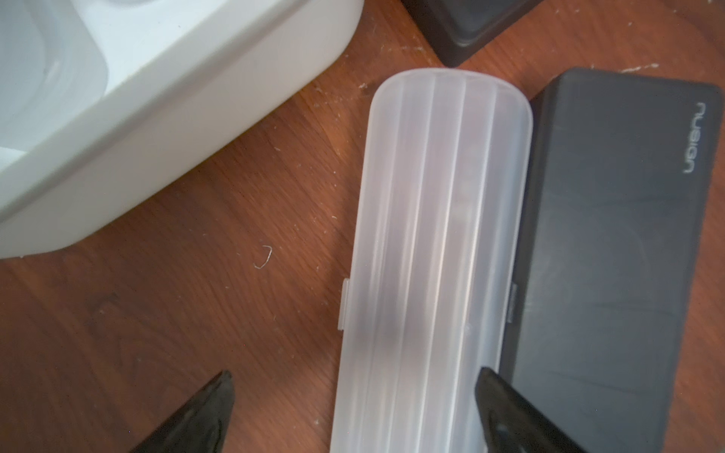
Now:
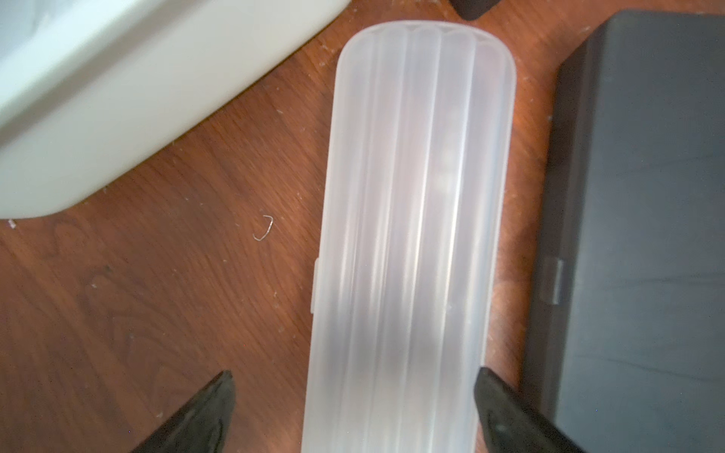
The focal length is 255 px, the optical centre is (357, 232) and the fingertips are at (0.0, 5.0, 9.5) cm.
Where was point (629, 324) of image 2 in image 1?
[570, 341]
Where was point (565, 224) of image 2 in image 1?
[521, 253]
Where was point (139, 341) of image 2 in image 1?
[146, 364]
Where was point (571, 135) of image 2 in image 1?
[531, 174]
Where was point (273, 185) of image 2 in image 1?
[271, 217]
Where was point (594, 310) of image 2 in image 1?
[541, 328]
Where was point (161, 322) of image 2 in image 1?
[167, 345]
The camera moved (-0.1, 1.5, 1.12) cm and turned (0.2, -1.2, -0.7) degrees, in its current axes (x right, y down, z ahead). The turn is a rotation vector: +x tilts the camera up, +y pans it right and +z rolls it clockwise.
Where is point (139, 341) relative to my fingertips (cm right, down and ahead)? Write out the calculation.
In image 1: (146, 364)
Lens distortion: small, but non-square pixels can throw off triangulation
Depth by eye ≈ 14.3 cm
Right of the camera ≈ -12.3 cm
Down from the camera ≈ 5.7 cm
Offset = (right, down, depth) - fingertips = (-12.3, 5.7, 14.3) - (0.0, 5.0, 9.5) = (-12.3, 0.7, 4.8) cm
Between the fingers? no
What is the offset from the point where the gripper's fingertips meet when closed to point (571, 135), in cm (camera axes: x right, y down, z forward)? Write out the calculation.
In image 1: (531, 174)
Lens distortion: small
Corrected for the turn = (531, 174) rotated by (-0.2, 1.2, 0.7) degrees = (540, 176)
Disparity in y = 176 - 135 = 41 px
Pixels from centre = 176 - 232 = -56 px
Depth = (focal length × move down - pixels from centre × move ahead) / disparity = (255 × 1.5 - (-56) × 1.12) / 41 = (382.5 - (-62.72)) / 41 = 445.22 / 41 = 10.9 cm
Right of the camera ≈ 9.2 cm
Down from the camera ≈ -3.9 cm
Offset = (right, down, depth) - fingertips = (9.2, -3.9, 10.9) - (0.0, 5.0, 9.5) = (9.2, -8.9, 1.4) cm
Between the fingers? no
